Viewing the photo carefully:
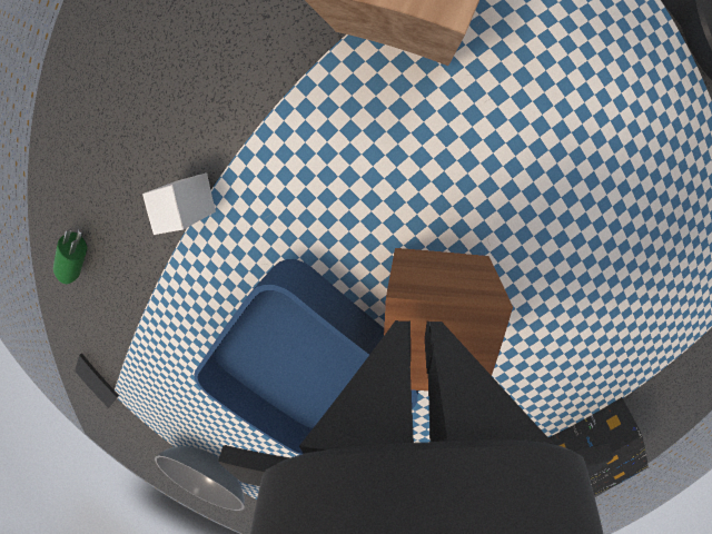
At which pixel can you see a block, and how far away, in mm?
(179, 204), 153 mm

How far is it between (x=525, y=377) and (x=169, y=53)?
33.3 cm

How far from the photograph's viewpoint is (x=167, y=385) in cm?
28.8

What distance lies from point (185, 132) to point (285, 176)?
78 millimetres

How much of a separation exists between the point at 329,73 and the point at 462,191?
9.3 centimetres

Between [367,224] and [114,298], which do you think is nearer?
[367,224]

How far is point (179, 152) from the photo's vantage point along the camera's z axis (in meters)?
0.176

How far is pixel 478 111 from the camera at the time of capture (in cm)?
13.5

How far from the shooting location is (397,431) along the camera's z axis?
0.224 feet

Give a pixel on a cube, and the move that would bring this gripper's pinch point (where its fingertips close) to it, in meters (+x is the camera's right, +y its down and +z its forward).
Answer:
(447,299), offset (0.014, -0.010, 0.008)

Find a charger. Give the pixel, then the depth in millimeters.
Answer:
[69,256], 208 millimeters

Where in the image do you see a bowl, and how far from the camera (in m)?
(198, 482), 0.362 m

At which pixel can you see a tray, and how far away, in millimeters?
(288,353), 222 millimeters

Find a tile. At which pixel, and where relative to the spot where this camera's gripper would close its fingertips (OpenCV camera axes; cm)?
[96,382], offset (-41.0, 13.9, 21.9)

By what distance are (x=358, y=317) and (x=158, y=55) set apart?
21.9 centimetres

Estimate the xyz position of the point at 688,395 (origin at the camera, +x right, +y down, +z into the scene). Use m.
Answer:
(0.358, 0.146, 0.186)

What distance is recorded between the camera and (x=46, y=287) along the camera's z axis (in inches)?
11.28

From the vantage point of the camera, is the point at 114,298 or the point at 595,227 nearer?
the point at 595,227

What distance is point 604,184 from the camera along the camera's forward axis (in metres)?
0.134

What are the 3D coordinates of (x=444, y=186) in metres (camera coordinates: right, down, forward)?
(0.045, -0.042, 0.155)

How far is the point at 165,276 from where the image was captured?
0.219 m

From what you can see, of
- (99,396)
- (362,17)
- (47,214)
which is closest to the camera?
(362,17)

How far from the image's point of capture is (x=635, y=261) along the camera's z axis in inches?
5.79
